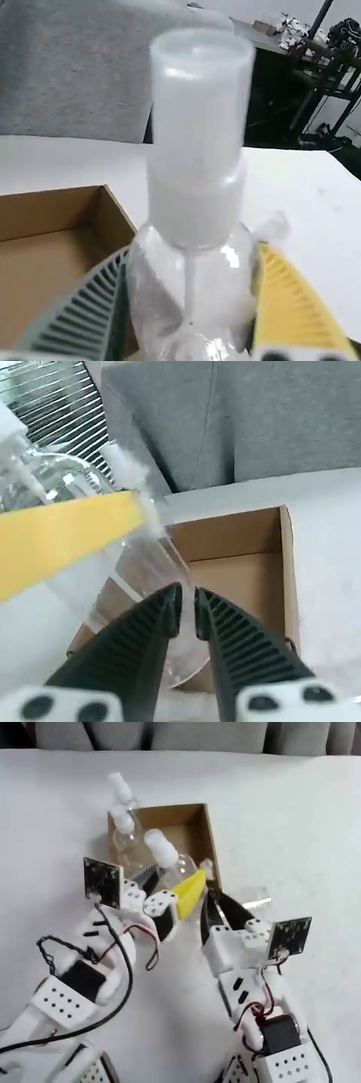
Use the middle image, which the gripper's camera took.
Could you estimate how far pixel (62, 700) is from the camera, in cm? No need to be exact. Pixel (62, 700) sits about 8 centimeters away.
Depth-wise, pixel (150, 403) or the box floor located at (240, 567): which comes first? The box floor located at (240, 567), by the look of it.
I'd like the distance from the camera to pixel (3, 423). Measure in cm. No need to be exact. Estimated at 11 centimeters.
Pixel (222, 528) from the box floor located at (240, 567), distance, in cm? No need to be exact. Close to 5 centimeters.
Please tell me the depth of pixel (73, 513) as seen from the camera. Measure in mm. Somewhere near 102 millimeters.
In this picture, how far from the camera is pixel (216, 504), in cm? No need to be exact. Close to 50 centimeters.
